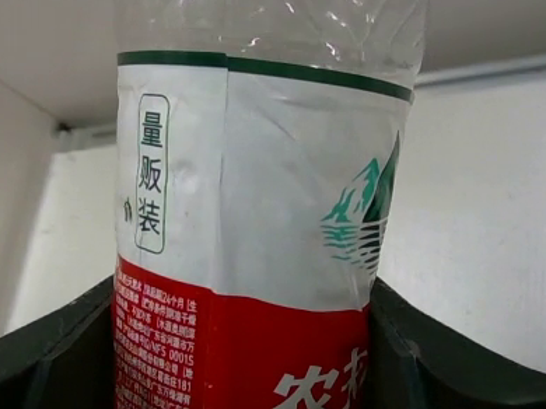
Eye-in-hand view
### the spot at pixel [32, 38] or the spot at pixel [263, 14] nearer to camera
spot at pixel [263, 14]

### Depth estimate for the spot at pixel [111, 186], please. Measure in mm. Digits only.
637

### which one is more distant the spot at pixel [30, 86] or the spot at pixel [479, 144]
spot at pixel [30, 86]

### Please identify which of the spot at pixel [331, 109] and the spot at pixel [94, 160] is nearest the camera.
spot at pixel [331, 109]

